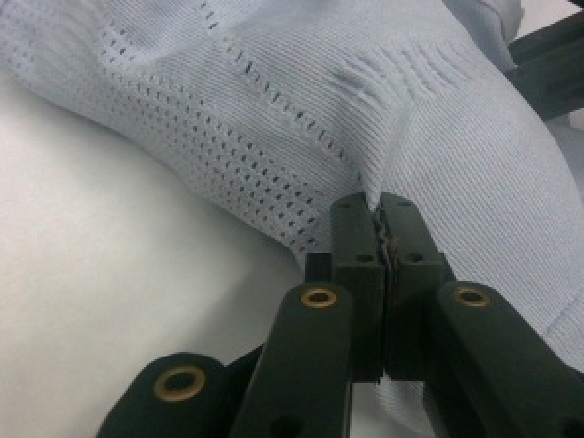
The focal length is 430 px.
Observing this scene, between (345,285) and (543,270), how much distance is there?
0.056 metres

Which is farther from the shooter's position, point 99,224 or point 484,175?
point 99,224

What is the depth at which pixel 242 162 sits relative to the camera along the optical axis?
131 mm

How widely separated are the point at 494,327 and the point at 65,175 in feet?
0.496

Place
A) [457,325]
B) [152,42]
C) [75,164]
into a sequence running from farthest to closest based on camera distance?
[75,164] → [152,42] → [457,325]

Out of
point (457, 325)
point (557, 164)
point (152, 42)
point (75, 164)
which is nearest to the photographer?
point (457, 325)

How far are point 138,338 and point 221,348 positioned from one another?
25 millimetres

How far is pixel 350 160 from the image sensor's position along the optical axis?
0.352 ft

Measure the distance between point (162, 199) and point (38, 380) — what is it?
6.7 cm

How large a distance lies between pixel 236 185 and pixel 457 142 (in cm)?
6.8

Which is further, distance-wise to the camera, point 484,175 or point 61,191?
point 61,191

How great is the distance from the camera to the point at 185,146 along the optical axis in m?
0.141

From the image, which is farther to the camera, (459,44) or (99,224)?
(99,224)

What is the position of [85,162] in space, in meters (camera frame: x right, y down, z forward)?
(-0.075, -0.021, 0.164)

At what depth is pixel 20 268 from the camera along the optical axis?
5.56 inches

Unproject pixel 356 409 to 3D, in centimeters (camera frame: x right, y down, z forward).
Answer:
(2.0, 5.7, 12.7)

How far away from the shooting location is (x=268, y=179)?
4.65 inches

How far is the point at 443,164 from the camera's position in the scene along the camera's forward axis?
10.1 cm

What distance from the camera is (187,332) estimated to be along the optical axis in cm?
13.6

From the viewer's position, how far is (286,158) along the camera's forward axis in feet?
0.373

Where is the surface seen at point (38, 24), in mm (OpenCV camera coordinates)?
(-85, -65, 150)

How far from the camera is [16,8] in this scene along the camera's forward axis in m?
0.150
